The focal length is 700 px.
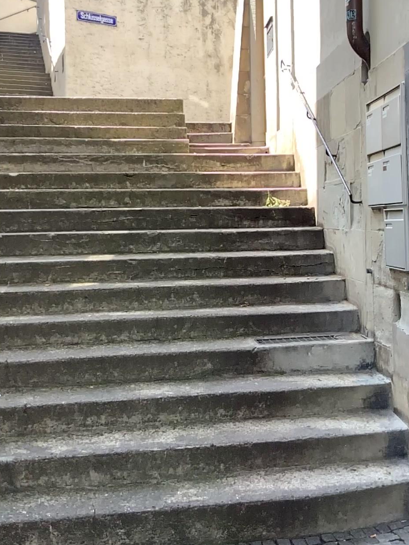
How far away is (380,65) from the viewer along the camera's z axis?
378cm

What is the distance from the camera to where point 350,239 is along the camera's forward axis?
4.63 meters

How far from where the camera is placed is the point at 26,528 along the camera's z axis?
3.14 meters

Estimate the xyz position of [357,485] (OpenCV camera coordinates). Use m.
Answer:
(0.71, 0.99, 3.32)

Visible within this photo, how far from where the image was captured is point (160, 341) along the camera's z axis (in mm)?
4248

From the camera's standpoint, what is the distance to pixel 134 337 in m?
4.27

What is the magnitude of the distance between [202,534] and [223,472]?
13.1 inches

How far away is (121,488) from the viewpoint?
3.29 m

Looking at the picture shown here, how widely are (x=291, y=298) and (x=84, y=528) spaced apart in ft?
6.94

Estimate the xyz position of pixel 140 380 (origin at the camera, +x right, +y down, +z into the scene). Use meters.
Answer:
(-0.35, 0.59, 3.94)

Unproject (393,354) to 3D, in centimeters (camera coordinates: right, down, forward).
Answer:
(104, 45, 384)

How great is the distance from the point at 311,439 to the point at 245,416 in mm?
372

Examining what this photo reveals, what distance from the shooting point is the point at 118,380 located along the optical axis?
12.9ft

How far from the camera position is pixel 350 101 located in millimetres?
4425

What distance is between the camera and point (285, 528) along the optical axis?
3.22 m
